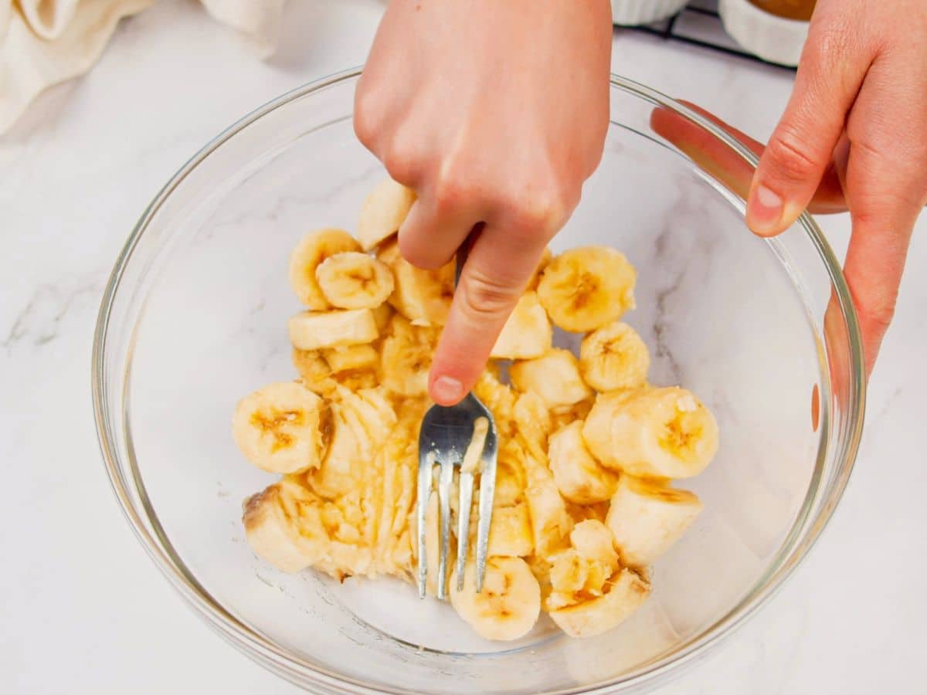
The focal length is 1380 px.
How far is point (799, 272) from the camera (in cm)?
45.7
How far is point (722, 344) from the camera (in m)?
0.472
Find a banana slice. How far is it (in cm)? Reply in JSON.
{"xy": [652, 432], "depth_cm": 41.5}
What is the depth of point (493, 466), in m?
0.444
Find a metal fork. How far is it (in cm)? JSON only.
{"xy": [451, 454], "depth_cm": 44.6}
